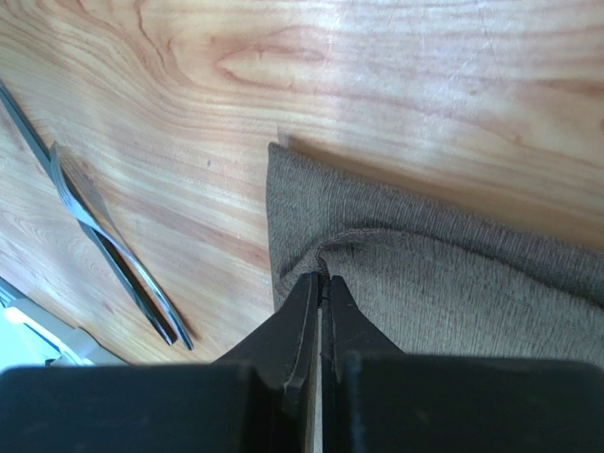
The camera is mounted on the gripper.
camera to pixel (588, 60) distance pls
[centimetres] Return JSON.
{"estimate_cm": 9.5}
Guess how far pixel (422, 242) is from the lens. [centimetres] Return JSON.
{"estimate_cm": 14.0}
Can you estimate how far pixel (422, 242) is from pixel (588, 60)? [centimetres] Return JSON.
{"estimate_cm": 6.7}
